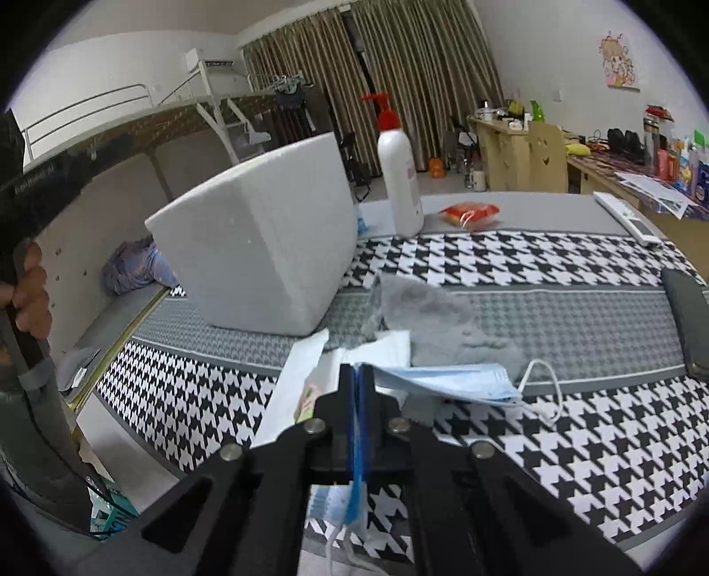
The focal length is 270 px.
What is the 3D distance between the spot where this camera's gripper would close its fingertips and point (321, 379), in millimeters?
82

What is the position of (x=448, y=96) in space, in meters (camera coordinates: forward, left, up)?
(2.616, -1.201, 2.657)

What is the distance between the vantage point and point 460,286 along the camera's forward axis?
25.9cm

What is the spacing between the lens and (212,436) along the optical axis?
18.9cm

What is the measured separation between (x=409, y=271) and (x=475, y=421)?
18.6 centimetres

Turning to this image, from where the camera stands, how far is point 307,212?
237 millimetres

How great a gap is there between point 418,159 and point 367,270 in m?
3.622

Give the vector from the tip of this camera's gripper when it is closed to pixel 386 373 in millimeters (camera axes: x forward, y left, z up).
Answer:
(4, -15, 1)

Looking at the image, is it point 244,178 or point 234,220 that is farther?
point 234,220

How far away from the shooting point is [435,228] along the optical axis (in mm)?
364

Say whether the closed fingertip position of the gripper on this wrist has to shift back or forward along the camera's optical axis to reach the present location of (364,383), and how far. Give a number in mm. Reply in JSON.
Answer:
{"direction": "back", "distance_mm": 24}

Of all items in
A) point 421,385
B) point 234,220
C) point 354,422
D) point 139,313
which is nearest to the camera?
point 354,422

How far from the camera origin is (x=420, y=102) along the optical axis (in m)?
2.755

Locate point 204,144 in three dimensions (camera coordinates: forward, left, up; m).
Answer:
(2.425, 1.770, 1.840)

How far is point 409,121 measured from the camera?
9.738ft

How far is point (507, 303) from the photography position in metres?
0.223

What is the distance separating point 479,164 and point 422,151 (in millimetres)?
1114

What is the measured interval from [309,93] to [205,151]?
1.497 metres

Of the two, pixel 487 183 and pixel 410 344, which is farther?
pixel 487 183

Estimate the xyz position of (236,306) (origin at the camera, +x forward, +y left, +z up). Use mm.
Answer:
(261, 122, -5)

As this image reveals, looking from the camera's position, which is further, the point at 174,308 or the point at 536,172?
the point at 536,172

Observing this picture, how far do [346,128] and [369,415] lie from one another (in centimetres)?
398.4

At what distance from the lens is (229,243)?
0.665ft

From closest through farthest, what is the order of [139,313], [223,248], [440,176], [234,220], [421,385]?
[421,385] → [234,220] → [223,248] → [139,313] → [440,176]

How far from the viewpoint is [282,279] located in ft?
0.706

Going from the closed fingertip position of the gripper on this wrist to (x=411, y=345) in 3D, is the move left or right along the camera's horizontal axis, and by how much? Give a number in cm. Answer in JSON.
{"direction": "right", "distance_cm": 3.9}

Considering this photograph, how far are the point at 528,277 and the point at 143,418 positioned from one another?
44.9 centimetres
